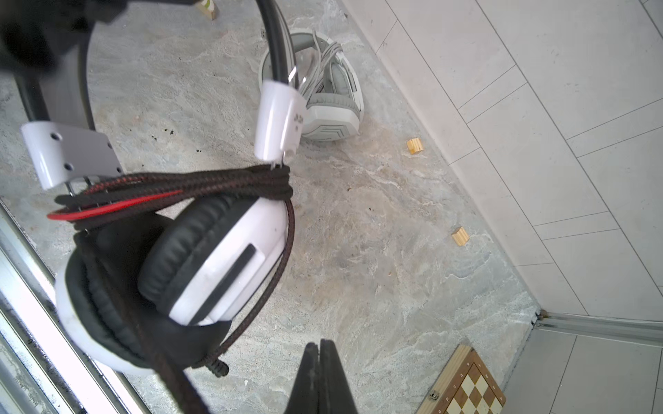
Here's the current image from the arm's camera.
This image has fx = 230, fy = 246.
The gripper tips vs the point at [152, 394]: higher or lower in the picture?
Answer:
higher
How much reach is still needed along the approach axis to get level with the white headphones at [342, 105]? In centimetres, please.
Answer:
35
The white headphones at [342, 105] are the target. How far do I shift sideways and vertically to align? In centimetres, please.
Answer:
right 4, up 8
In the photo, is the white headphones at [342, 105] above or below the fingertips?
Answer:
above
